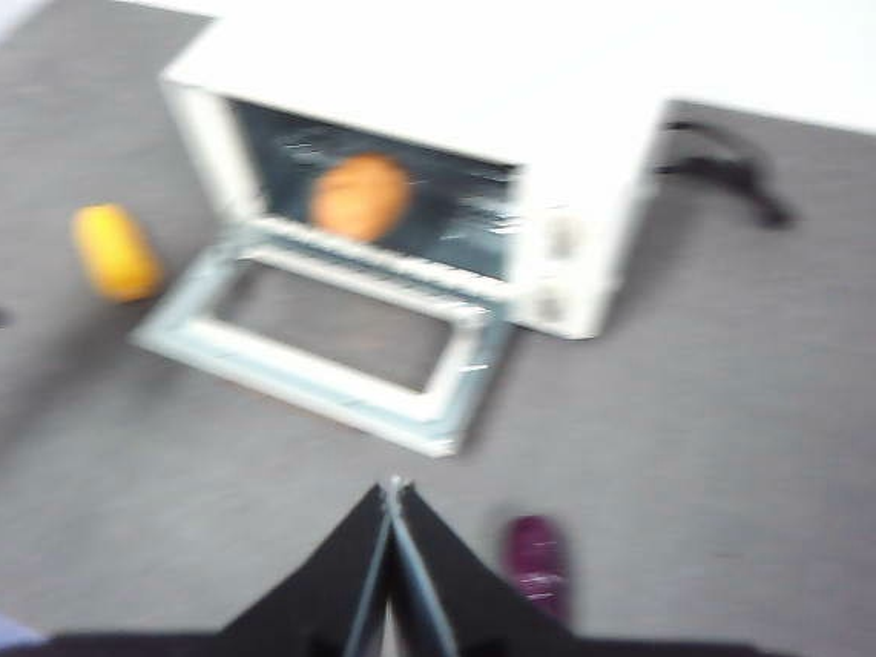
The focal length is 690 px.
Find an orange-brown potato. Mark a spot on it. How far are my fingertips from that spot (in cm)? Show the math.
Where the fingertips would meet: at (396, 499), depth ≈ 13.4 cm
Orange-brown potato: at (359, 200), depth ≈ 56.4 cm
Ahead = object depth - fingertip depth = 56.4 - 13.4 = 43.0 cm
Right of the fingertips ≈ -3.0 cm
Down from the fingertips ≈ -16.1 cm
Total distance = √(ahead² + right² + down²) = √(43.0² + (-3.0)² + (-16.1)²) = 46.0 cm
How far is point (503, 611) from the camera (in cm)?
8.5
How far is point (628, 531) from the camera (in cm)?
52.6
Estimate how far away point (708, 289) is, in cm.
64.8
